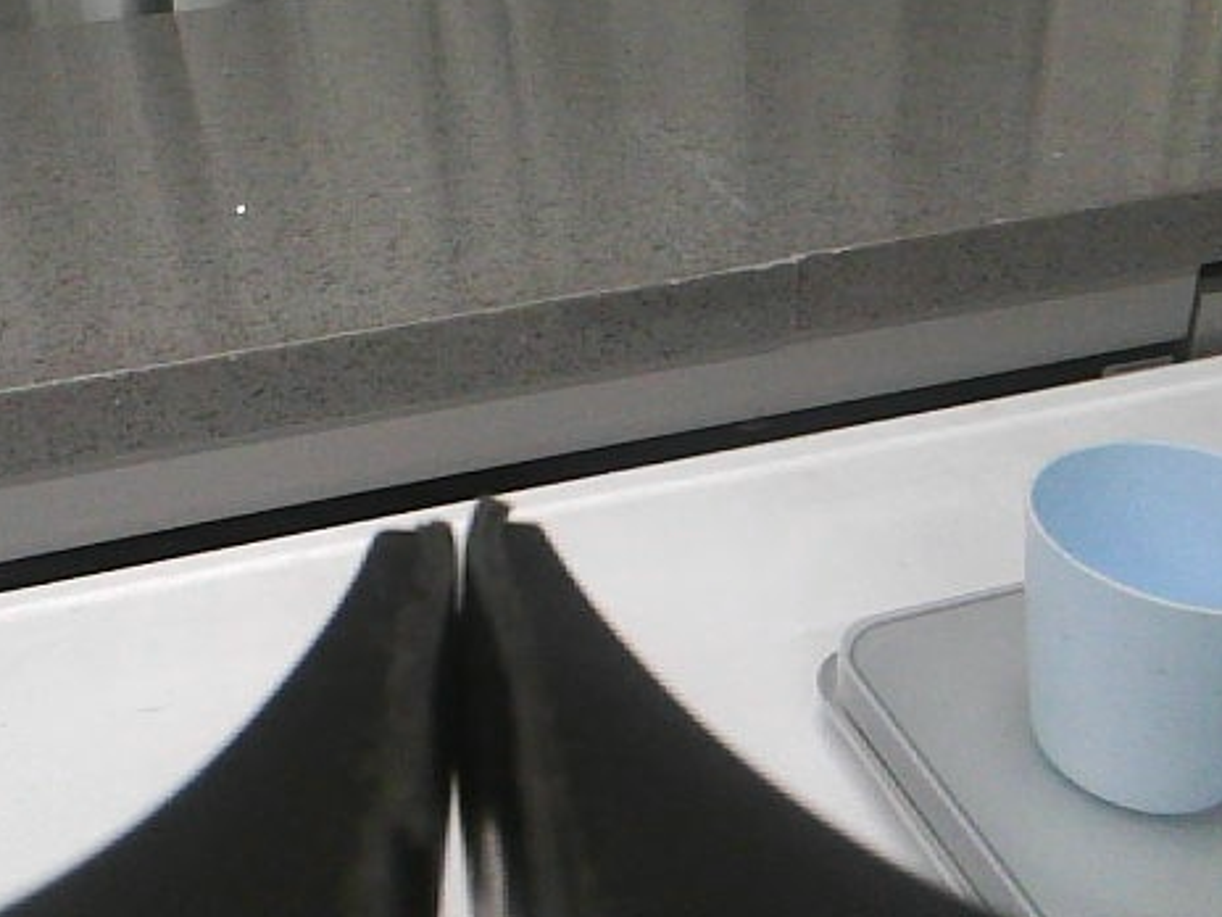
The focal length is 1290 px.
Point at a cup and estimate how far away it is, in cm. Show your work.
Position in the image: (1157, 541)
Edges: (1160, 444), (1160, 812)
Size in pixels = 812 - 444 = 368 px
True size ≈ 10.1 cm
Distance = focal length × true size / size in pixels = 1290 × 10.1 / 368 = 35.4 cm
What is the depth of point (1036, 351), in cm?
63.2
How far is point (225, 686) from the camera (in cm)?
49.1
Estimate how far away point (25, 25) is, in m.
1.092
